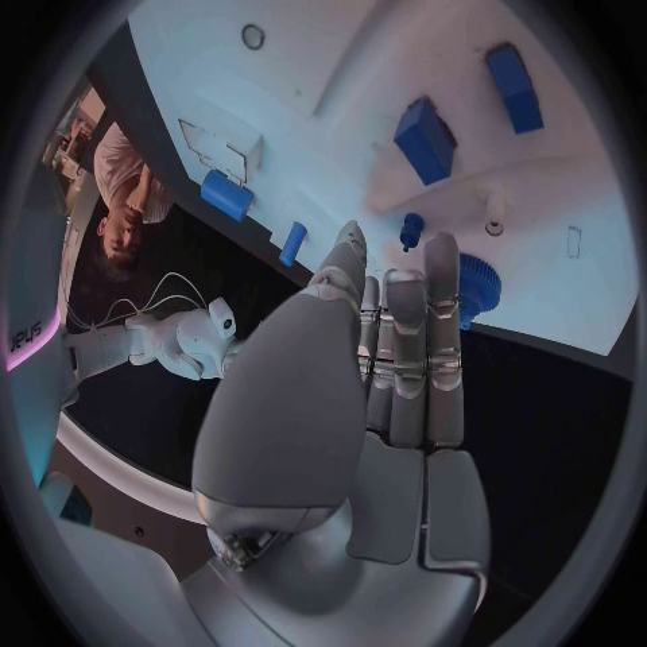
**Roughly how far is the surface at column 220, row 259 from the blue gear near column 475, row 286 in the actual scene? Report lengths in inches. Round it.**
31 in

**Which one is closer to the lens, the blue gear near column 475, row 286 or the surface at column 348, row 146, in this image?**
The surface at column 348, row 146

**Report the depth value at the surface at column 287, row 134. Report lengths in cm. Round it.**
9 cm

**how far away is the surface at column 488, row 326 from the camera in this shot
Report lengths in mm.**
167 mm

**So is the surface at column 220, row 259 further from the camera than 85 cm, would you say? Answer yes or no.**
No

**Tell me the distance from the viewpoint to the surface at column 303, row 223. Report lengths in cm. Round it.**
18 cm

